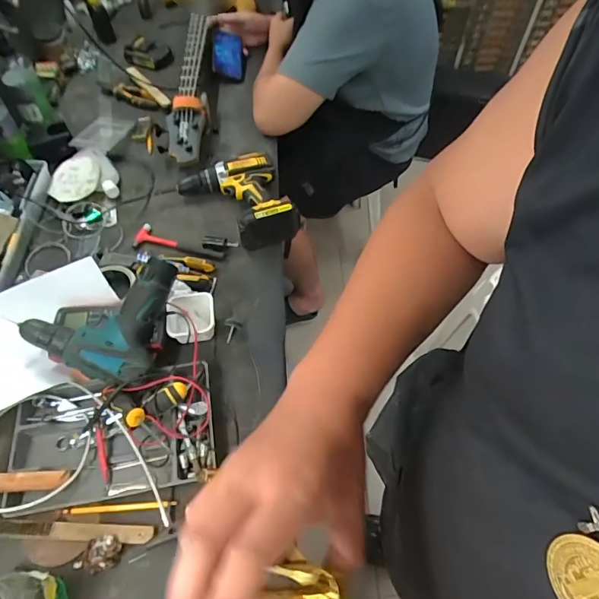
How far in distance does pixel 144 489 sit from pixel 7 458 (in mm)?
212

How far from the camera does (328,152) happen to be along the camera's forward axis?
3.775 feet

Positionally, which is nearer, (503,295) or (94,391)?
(503,295)

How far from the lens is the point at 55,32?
1.175 meters

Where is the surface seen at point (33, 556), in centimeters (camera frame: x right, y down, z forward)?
(-33.6, 32.5, 56.3)

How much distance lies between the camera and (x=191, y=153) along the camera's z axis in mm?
912

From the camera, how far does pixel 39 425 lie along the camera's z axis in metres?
0.644

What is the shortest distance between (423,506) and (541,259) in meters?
0.211

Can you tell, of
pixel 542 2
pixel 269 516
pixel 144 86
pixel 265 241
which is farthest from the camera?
pixel 542 2

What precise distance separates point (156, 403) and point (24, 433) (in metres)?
0.203

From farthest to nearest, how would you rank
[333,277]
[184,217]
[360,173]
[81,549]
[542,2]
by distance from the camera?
[542,2] → [333,277] → [360,173] → [184,217] → [81,549]

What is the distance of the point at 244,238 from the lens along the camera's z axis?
798 millimetres

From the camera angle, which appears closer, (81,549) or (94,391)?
(81,549)

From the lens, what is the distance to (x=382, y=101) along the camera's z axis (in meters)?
1.144

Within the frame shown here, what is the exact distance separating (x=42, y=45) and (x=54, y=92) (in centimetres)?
12.7

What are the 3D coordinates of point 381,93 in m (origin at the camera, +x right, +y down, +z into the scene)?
(0.205, -0.519, 1.122)

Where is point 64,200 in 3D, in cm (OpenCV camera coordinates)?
(-46.7, -19.8, 88.9)

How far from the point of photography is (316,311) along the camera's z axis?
1.591 m

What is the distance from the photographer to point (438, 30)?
1.172 m

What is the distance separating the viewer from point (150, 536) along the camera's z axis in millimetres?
569

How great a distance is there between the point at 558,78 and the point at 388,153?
1.091 m

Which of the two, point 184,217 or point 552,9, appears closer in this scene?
point 184,217

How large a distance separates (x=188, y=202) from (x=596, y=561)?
84.4 cm
